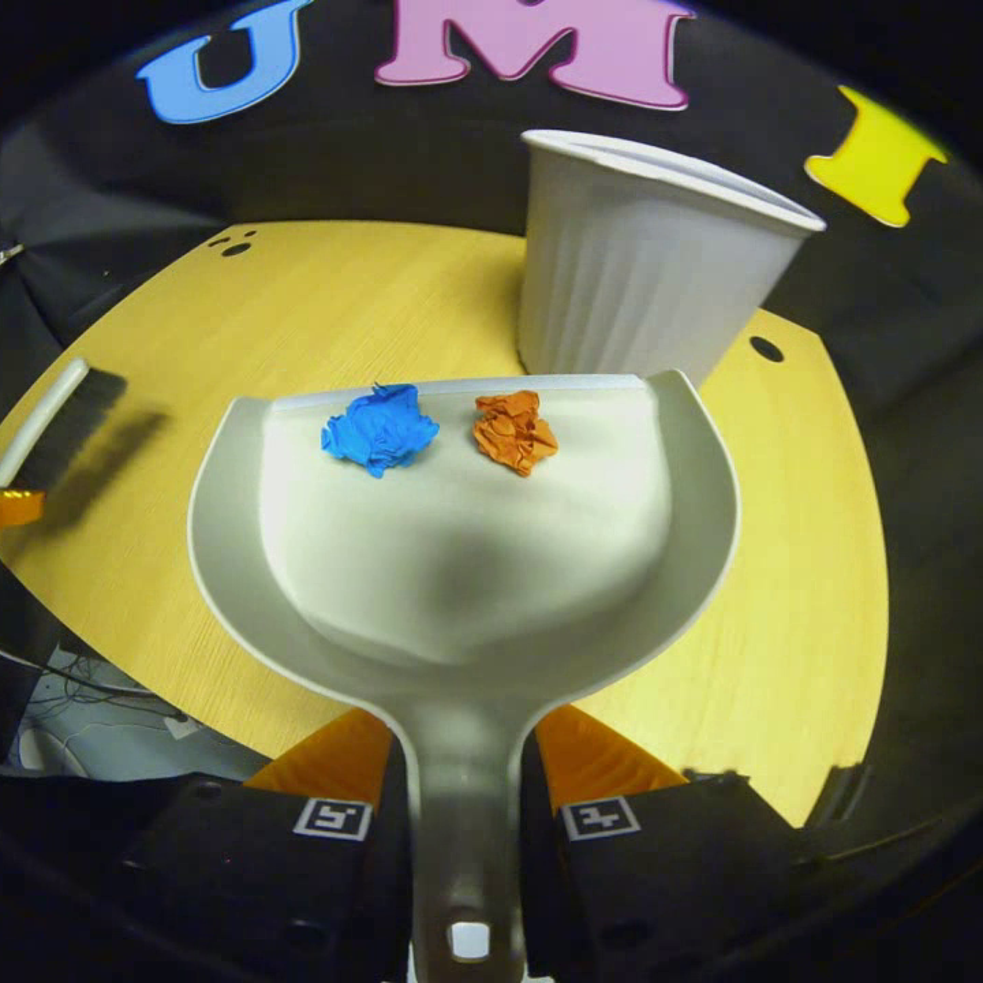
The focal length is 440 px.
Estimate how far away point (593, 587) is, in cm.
14.7
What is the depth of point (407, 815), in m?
0.069
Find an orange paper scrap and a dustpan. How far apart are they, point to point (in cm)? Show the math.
Orange paper scrap: pixel (512, 434), depth ≈ 16.9 cm
Dustpan: pixel (452, 589), depth ≈ 15.1 cm
Offset across the image ≈ 6.9 cm
Depth offset = 16.9 - 15.1 = 1.8 cm
Distance = sqrt(offset across the image^2 + depth offset^2) = sqrt(6.9^2 + 1.8^2) = 7.1 cm
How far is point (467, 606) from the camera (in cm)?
14.8
